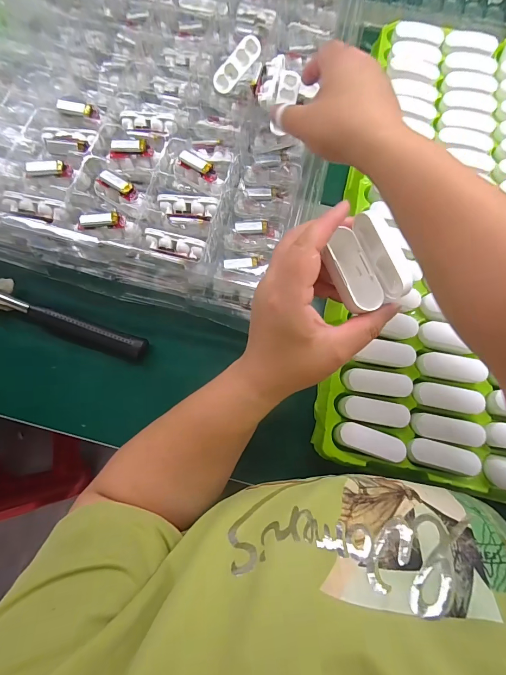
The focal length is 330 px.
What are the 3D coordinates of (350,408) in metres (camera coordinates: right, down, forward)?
(0.096, 0.070, 0.328)

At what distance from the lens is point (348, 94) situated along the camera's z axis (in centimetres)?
25.4

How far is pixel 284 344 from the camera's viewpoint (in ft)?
0.758

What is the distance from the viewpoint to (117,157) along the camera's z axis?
342mm

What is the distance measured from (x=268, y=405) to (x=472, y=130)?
42.0 centimetres

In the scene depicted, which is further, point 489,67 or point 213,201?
point 489,67

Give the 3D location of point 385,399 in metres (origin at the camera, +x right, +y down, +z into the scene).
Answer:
(0.136, 0.063, 0.341)

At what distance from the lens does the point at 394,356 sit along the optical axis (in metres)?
0.348

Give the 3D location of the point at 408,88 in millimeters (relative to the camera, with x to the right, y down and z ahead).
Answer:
(193, -308, 411)

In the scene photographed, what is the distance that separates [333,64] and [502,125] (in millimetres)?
281

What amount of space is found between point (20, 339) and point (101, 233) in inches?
6.49

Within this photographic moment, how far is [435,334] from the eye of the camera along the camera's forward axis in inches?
13.39

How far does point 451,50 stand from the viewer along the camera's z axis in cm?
42.6

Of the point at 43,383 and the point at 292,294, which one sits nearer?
the point at 292,294

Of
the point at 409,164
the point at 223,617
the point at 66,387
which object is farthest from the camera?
the point at 66,387

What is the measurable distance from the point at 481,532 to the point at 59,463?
3.205 ft

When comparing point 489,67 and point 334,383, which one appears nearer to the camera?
point 334,383

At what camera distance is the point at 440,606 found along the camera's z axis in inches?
7.28

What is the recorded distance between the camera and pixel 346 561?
0.705 ft

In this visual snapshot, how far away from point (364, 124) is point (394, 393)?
9.49 inches

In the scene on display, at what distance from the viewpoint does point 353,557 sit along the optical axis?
8.58 inches

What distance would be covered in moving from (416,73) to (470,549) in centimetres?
51.8

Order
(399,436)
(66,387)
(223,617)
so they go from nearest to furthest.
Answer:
(223,617)
(399,436)
(66,387)
